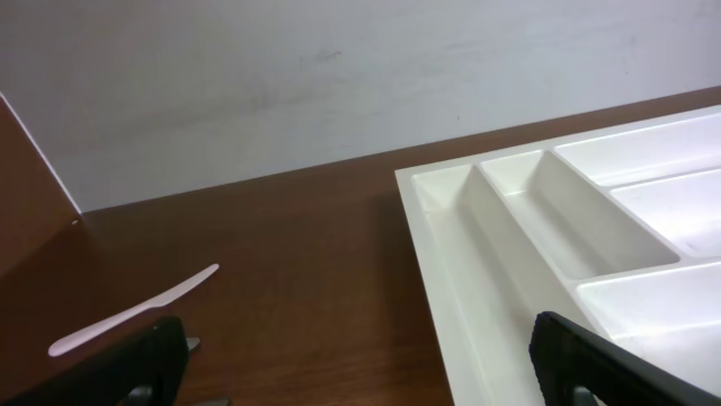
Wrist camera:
[request] Point column 198, row 291 is further than point column 439, row 314 by how much?
(A) 16.1cm
(B) 5.9cm
(C) 9.8cm
[reply] A
[request] distance camera point column 604, row 63
(A) 117.5cm
(B) 55.2cm
[reply] B
[request] Depth estimate for point column 622, row 283, please.
(A) 24.0cm
(B) 15.5cm
[reply] A
[request] So how far away from us is point column 695, row 217 in this picture?
(A) 33.1cm
(B) 21.0cm
(C) 8.5cm
(D) 13.4cm
[reply] A
[request] Find the distance between point column 245, row 171 and the camera.
(A) 110.2cm
(B) 36.3cm
(C) 20.8cm
(D) 63.2cm
[reply] D
[request] Camera-to-point column 251, row 195 range?
(A) 57.9cm
(B) 26.8cm
(C) 39.4cm
[reply] A
[request] what is distance between point column 695, row 217 and point column 198, row 291
(A) 31.6cm
(B) 49.4cm
(C) 20.2cm
[reply] B
[request] Distance, point column 251, row 195 to point column 245, row 171?
(A) 29.9cm
(B) 7.3cm
(C) 14.8cm
(D) 60.5cm
[reply] B
